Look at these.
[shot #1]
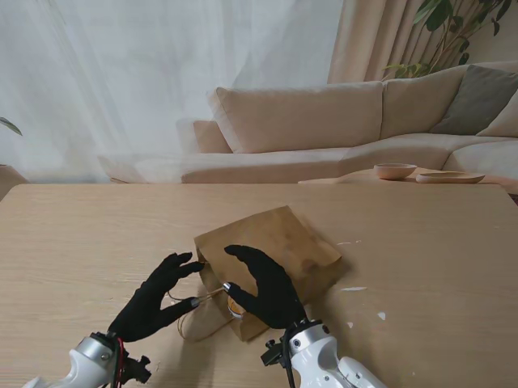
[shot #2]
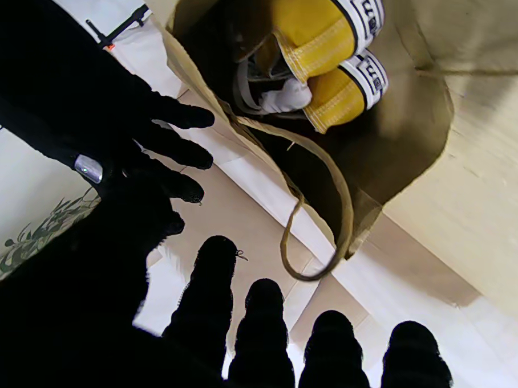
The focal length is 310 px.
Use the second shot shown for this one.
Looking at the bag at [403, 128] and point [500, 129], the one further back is the bag at [403, 128].
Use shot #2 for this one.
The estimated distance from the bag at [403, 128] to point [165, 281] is 50.9 cm.
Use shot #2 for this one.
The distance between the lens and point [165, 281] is 60.6 cm.
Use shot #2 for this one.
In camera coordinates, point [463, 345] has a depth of 49.9 cm.
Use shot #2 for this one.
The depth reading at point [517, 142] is 20.0 cm.
